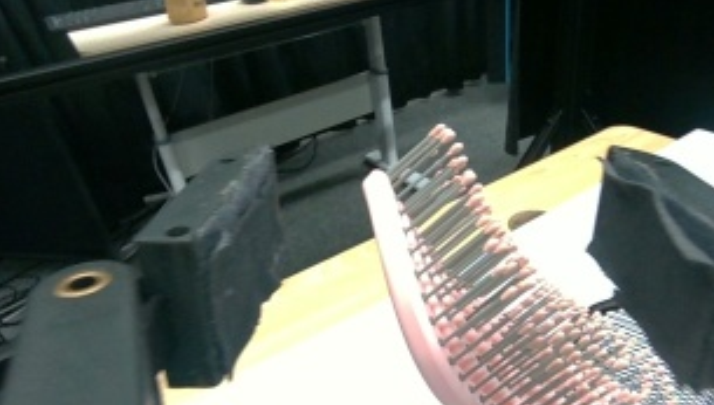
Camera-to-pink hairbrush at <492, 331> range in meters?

0.11

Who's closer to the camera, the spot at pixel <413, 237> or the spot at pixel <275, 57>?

spot at pixel <413, 237>

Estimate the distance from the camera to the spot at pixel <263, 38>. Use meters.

1.01

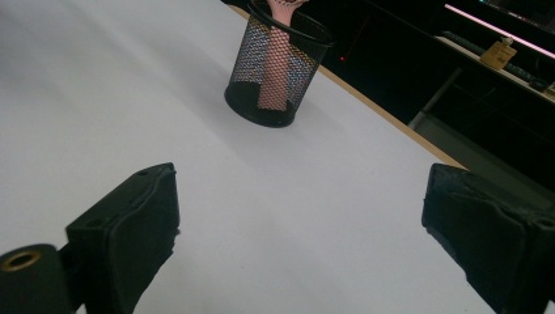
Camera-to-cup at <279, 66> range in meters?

0.26

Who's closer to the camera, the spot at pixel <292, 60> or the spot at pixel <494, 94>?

spot at pixel <292, 60>

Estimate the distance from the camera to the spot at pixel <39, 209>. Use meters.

0.15

